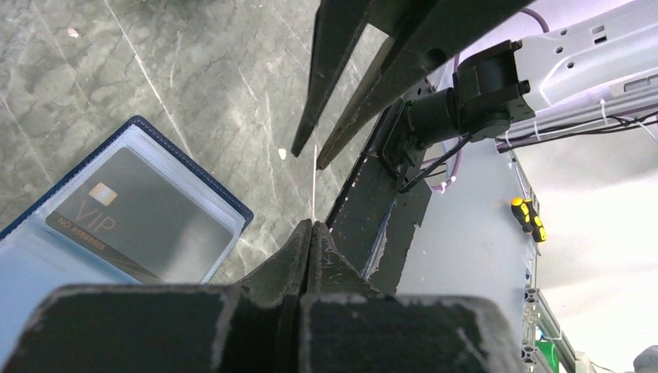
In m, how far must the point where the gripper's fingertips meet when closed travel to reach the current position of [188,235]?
0.099

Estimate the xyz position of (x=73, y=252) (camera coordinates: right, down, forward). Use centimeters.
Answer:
(-13.0, 3.3, 16.8)

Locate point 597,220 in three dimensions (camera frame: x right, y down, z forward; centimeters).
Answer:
(78.0, 9.2, 95.7)

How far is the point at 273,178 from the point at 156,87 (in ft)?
0.359

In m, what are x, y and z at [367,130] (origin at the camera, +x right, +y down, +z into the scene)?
(0.046, -0.068, 0.391)

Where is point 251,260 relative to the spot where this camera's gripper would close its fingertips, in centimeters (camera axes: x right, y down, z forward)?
(-5.2, 3.7, 10.6)

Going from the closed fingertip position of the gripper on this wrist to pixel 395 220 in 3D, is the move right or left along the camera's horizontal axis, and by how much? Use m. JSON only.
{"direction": "right", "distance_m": 0.084}

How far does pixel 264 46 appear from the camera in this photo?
304 millimetres

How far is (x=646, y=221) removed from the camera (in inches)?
35.86

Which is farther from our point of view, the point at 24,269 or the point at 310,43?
the point at 310,43

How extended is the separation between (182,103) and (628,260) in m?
1.263

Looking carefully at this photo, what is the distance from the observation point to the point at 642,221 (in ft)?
3.003

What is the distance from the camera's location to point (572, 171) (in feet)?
2.933

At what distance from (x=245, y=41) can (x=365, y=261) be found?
0.777 ft

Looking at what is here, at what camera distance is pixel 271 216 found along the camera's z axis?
0.904 feet

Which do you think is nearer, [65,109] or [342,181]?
[65,109]

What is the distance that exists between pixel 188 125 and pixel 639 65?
376 mm

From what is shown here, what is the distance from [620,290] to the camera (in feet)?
3.244

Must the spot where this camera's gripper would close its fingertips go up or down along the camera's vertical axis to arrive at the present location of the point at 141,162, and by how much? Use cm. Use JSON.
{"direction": "up", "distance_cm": 3.2}

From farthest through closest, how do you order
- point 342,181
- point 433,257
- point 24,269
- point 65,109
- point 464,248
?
point 464,248
point 433,257
point 342,181
point 65,109
point 24,269

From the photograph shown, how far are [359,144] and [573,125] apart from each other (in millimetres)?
495

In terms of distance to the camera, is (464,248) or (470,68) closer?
(470,68)

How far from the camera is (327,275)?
3.39 inches

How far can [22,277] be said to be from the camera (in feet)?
0.500

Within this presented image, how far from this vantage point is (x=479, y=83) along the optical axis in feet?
1.174

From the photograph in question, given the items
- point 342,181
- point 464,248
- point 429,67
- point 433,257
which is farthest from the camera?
point 464,248

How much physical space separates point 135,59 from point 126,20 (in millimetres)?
27
